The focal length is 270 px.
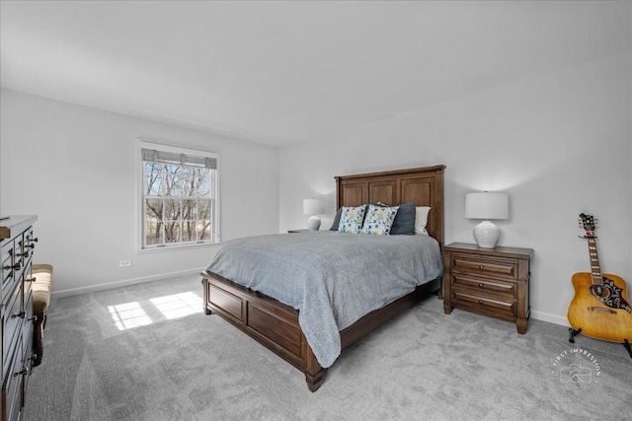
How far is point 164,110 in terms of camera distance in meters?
3.66

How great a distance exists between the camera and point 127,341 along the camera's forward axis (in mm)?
2252

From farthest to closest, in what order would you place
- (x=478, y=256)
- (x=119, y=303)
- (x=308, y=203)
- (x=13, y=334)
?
1. (x=308, y=203)
2. (x=119, y=303)
3. (x=478, y=256)
4. (x=13, y=334)

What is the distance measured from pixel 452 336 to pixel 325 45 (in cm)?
269

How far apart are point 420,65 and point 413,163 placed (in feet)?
4.61

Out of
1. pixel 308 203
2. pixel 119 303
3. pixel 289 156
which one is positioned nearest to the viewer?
pixel 119 303

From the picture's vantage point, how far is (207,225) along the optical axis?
4.77 metres

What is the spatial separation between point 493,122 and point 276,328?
3082 mm

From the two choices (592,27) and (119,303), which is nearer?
(592,27)

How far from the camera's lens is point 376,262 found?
89.7 inches

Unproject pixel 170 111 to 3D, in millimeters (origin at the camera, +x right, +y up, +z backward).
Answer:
(-1975, 1339, -3691)

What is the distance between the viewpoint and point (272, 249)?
2.29 meters

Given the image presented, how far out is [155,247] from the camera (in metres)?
4.09

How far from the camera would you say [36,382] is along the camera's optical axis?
171 cm

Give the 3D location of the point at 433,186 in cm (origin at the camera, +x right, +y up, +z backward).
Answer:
(148, 30, -344)

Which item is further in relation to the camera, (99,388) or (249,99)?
(249,99)

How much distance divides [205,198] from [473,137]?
4.07m

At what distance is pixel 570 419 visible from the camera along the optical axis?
1.44 metres

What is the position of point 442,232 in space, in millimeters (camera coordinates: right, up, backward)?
(1568, -268, -3363)

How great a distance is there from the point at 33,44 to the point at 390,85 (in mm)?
3179

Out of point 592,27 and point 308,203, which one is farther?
point 308,203

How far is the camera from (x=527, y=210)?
9.21ft

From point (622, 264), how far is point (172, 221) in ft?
17.6
